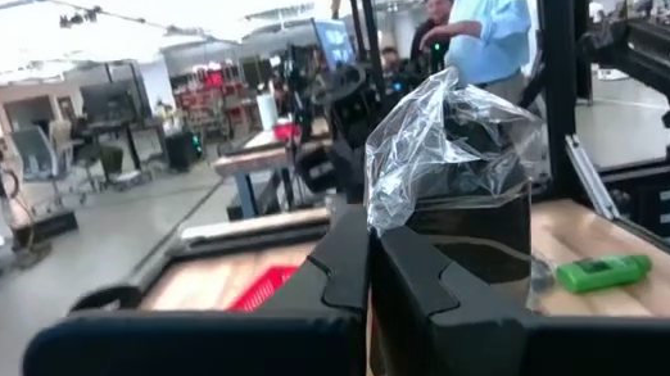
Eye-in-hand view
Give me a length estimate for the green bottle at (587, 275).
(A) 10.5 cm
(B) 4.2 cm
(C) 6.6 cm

A

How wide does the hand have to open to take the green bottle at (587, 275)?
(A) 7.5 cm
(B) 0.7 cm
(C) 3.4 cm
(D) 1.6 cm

C

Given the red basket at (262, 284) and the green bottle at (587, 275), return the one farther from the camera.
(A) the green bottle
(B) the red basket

B

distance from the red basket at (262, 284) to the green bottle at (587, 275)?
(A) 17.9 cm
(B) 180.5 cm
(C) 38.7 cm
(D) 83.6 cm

C

